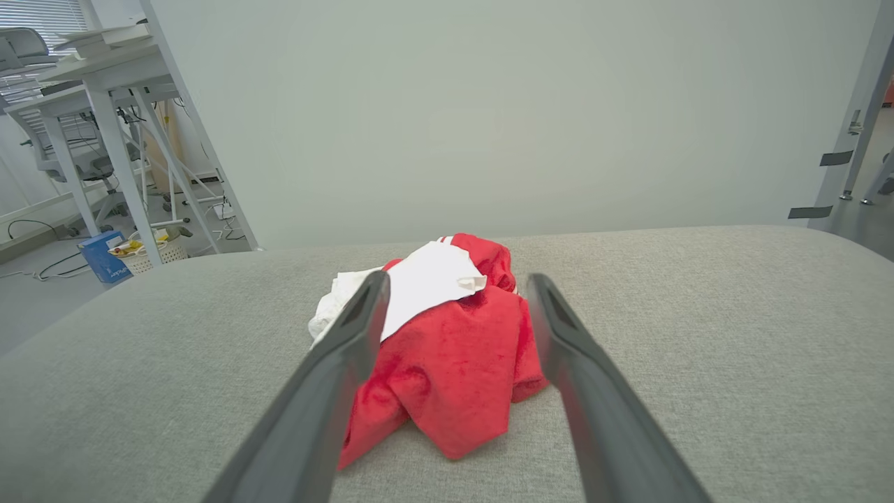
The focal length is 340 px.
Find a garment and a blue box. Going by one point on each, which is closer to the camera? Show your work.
Garment: pixel (457, 364), depth ≈ 21.6 cm
Blue box: pixel (110, 270), depth ≈ 146.2 cm
Comparison: 21.6 < 146.2
Closer: garment
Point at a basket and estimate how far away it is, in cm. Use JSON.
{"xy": [172, 250], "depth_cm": 138.7}
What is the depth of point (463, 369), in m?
0.21
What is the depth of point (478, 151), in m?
0.64
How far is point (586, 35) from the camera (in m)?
0.51
